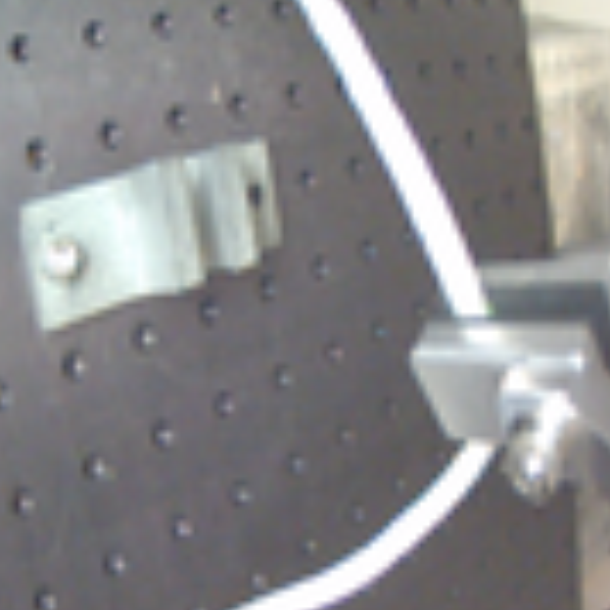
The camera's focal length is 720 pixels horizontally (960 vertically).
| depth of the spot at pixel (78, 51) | 8.2in |
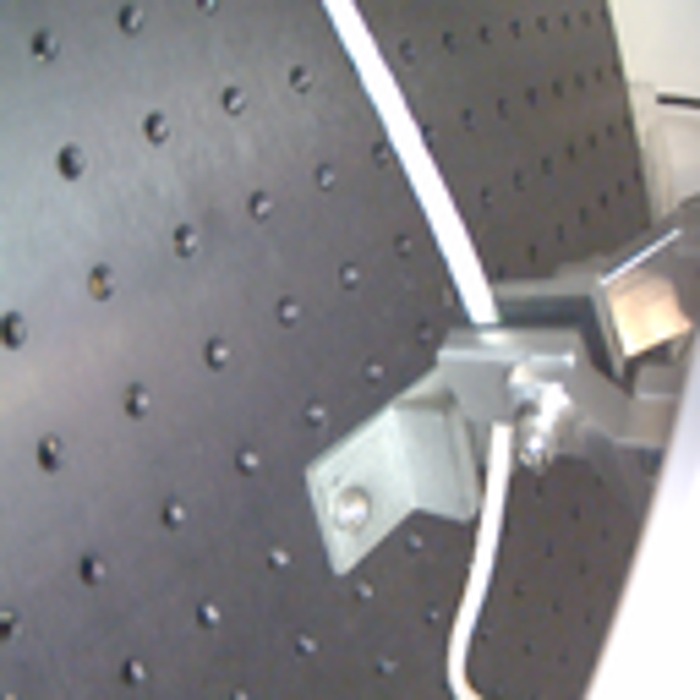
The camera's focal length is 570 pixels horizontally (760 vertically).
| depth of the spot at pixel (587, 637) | 10.5in |
